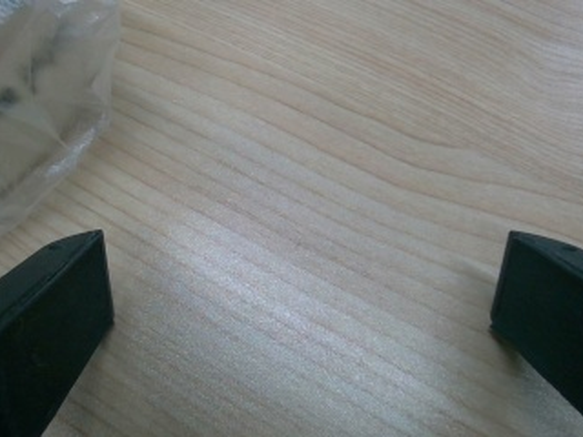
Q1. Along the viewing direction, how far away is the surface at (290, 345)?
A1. about 0.10 metres

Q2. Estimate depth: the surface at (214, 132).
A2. about 0.12 metres

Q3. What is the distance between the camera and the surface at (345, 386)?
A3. about 0.09 metres

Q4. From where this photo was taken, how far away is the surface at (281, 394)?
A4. about 0.09 metres

